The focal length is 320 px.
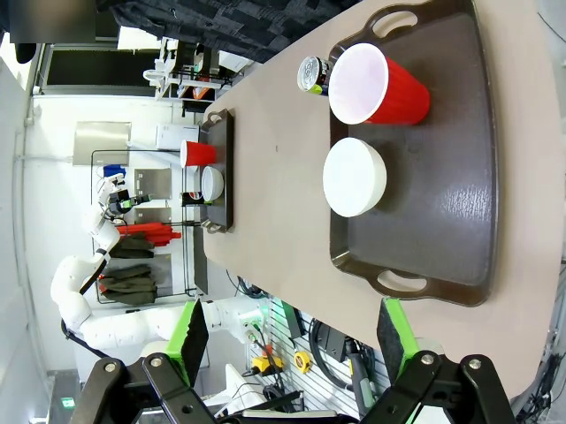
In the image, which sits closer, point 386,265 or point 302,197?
point 386,265

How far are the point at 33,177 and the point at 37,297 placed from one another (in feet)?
5.470

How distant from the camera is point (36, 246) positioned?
3.442m

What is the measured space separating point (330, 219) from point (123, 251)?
4.078 metres

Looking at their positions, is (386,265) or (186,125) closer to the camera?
(386,265)

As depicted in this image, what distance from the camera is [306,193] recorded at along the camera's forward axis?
634 millimetres

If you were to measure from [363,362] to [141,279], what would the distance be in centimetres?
402.0

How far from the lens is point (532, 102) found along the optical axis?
10.06 inches

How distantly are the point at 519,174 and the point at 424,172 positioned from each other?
134 millimetres

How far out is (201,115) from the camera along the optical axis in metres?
4.496

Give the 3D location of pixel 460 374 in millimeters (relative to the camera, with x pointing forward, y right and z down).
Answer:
(87, 57, 52)

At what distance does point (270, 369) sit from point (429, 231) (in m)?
0.840

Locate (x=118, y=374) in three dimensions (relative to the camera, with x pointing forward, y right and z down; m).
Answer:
(0.087, -0.056, 0.052)

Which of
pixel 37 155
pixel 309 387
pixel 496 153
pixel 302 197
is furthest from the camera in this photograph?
pixel 37 155

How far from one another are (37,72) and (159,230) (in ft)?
9.900

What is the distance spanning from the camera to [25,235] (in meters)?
3.346

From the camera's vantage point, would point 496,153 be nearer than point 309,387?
Yes

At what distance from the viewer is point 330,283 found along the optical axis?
22.84 inches

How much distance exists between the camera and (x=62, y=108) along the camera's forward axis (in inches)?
139.68

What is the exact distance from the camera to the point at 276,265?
2.484 feet

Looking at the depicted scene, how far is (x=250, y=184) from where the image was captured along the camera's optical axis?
2.834 ft

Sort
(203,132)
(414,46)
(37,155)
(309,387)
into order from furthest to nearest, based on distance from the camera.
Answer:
(37,155) → (203,132) → (309,387) → (414,46)

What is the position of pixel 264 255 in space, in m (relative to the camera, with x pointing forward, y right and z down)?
(0.803, -0.057, 0.093)
